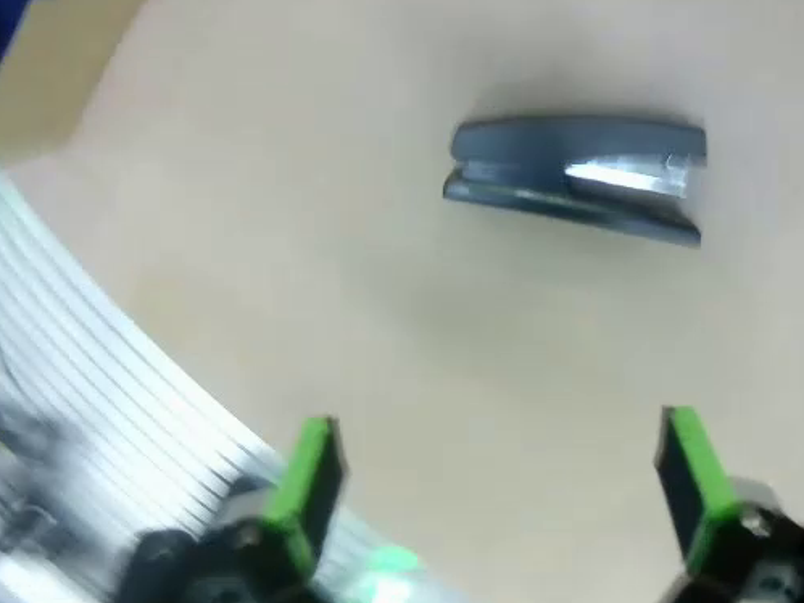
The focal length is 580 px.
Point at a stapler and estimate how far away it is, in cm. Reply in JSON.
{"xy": [576, 181], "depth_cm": 25.2}
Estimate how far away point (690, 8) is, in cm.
23.7
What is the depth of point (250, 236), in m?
0.296
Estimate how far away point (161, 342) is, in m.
0.326
